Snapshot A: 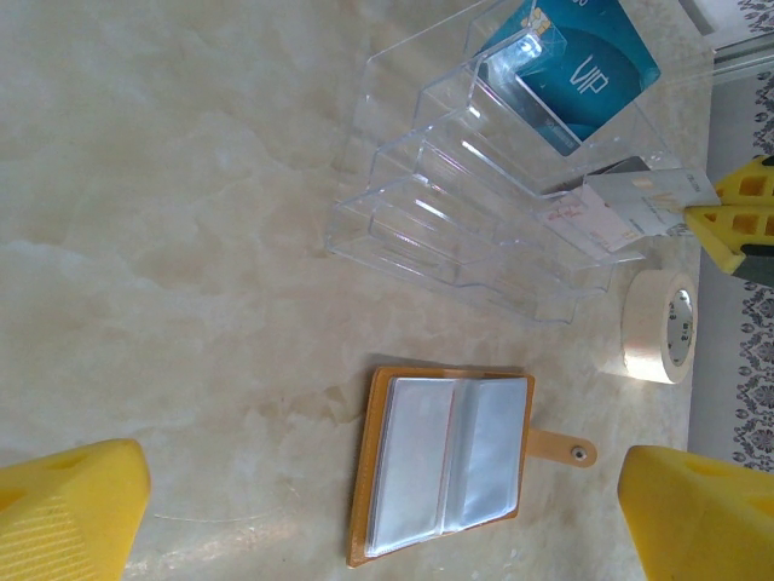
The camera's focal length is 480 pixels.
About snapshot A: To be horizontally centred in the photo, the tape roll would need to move left.
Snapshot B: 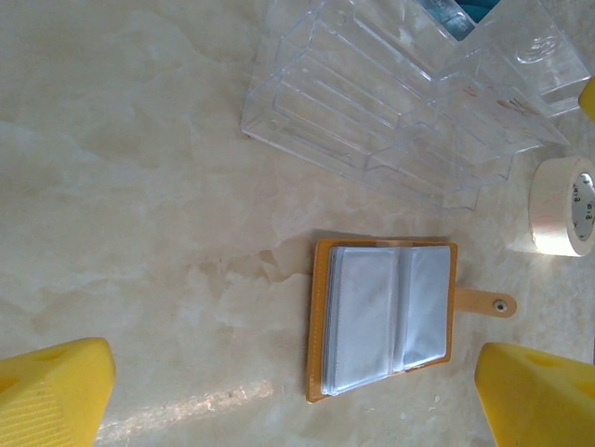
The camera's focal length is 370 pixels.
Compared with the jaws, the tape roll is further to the right in the image.
